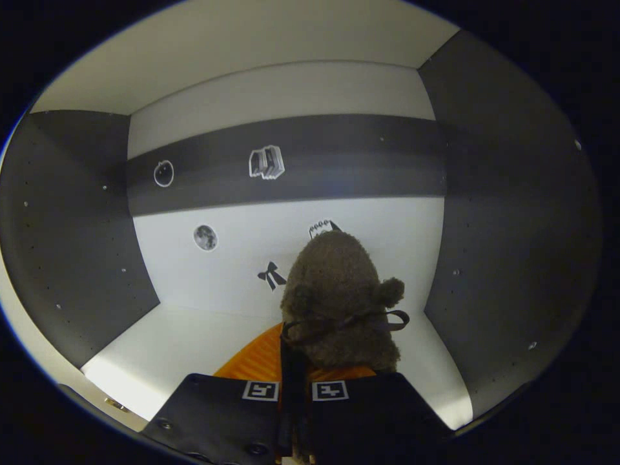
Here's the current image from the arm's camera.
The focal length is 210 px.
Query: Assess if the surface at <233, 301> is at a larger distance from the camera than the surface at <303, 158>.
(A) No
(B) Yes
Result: (B)
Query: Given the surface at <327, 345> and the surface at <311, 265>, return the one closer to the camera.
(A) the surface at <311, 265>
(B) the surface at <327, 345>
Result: (B)
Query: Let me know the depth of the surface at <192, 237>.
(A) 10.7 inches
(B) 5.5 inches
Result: (A)
